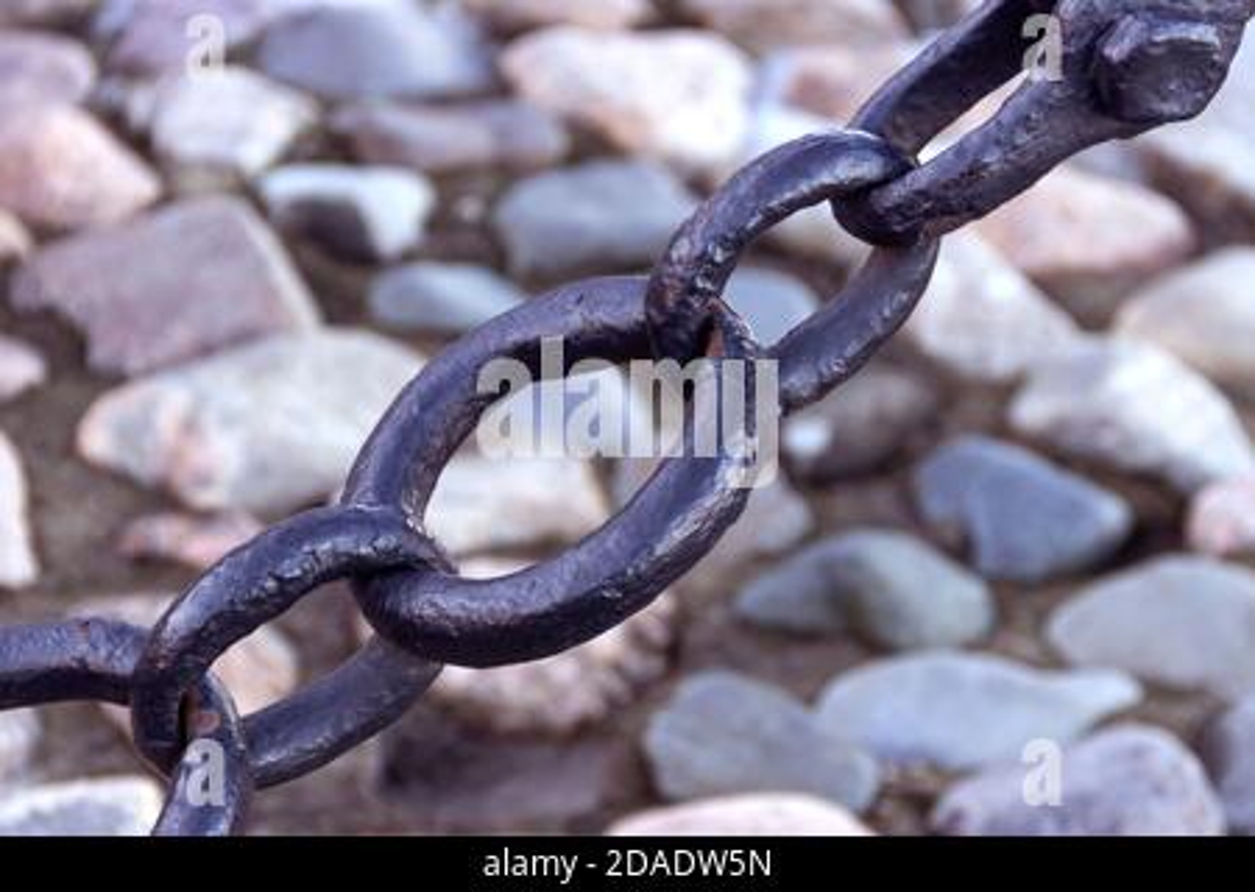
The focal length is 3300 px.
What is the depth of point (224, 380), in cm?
162.5
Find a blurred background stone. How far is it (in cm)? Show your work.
Position in the image: (966, 706)
Opposite edges: (818, 712), (1139, 701)
Apparent size = sqrt((1139 - 818)^2 + (712 - 701)^2) = 321 px
Physical size ≈ 14.2 cm
Distance from the camera = focal length * physical size / apparent size = 3300 * 14.2 / 321 = 146.0 cm
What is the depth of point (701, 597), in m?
1.55
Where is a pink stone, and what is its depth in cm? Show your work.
Position in the image: (171, 285)
Opposite edges: (12, 296), (299, 280)
Apparent size = sqrt((299 - 12)^2 + (296 - 280)^2) = 287 px
Physical size ≈ 14.8 cm
Distance from the camera = focal length * physical size / apparent size = 3300 * 14.8 / 287 = 170.2 cm
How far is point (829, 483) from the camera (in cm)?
162.8
